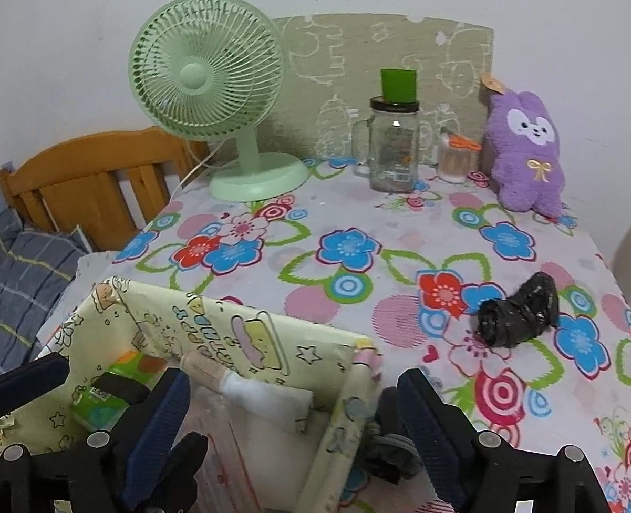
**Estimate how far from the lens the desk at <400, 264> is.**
The desk at <400, 264> sits about 0.341 m away.

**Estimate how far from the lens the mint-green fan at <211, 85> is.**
The mint-green fan at <211, 85> sits about 0.336 m away.

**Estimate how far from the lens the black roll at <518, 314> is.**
The black roll at <518, 314> sits about 0.238 m away.

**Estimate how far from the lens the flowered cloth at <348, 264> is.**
The flowered cloth at <348, 264> sits about 0.347 m away.

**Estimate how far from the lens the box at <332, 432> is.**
The box at <332, 432> sits about 0.115 m away.

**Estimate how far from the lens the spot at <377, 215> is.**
The spot at <377, 215> sits about 0.425 m away.

